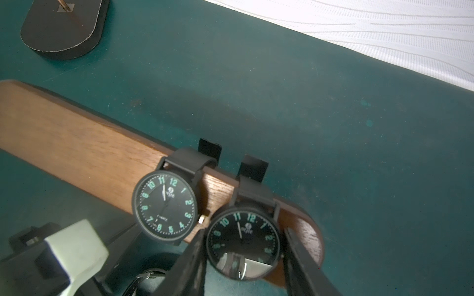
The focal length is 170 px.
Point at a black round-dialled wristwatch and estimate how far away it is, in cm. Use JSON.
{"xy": [167, 204], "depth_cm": 9.6}
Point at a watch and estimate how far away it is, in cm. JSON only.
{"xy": [242, 237], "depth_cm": 8.7}
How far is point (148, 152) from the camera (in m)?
0.107
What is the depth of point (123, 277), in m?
0.210
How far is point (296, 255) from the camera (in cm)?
7.2
